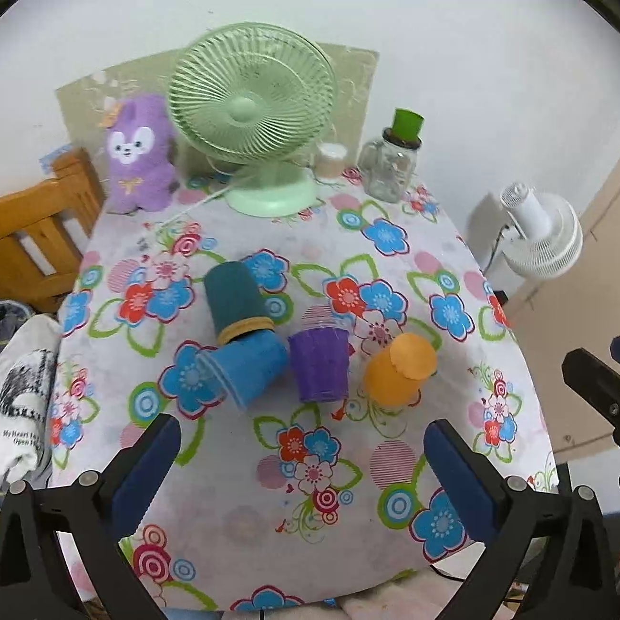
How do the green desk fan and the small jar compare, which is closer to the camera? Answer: green desk fan
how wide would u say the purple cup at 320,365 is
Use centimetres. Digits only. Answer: 6.0
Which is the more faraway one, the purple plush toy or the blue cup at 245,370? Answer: purple plush toy
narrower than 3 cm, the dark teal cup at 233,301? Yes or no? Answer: No.
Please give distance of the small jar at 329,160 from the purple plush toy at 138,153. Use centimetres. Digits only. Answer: 34.7
